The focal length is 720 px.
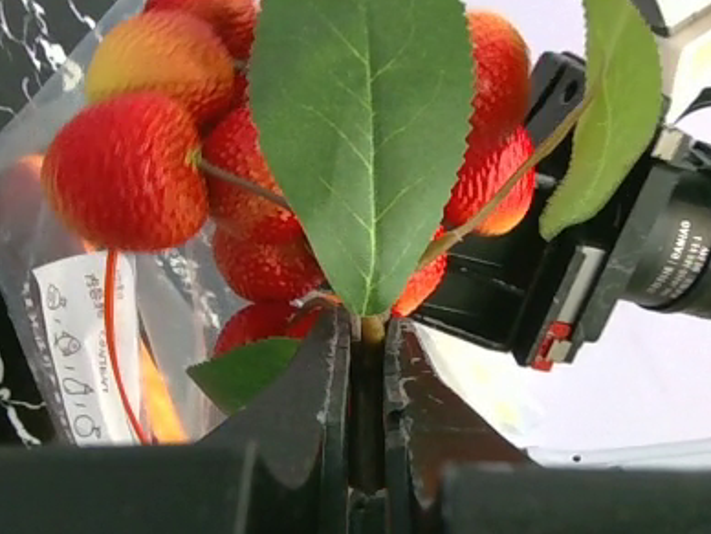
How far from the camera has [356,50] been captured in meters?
0.12

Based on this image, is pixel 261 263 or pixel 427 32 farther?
pixel 261 263

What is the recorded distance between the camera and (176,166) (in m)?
0.15

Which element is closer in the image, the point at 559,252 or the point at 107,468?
the point at 107,468

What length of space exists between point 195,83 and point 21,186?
30.5 centimetres

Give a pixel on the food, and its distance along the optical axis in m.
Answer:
(138, 167), 0.143 m

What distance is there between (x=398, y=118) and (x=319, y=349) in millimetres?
41

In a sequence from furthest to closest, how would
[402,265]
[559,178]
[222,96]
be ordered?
[559,178]
[222,96]
[402,265]

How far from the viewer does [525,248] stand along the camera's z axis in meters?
0.25

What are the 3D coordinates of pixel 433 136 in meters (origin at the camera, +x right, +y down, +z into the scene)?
(0.013, -0.022, 0.120)

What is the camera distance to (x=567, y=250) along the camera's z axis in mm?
234

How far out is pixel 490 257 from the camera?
0.25m

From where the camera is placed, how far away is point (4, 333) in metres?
0.40

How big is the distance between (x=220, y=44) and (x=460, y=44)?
0.199ft

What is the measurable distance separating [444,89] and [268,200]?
0.159 feet

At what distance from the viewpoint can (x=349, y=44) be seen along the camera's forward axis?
12.5cm

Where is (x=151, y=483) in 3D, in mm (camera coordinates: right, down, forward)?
(-11, 12, 41)

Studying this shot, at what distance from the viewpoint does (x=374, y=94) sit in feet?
0.40
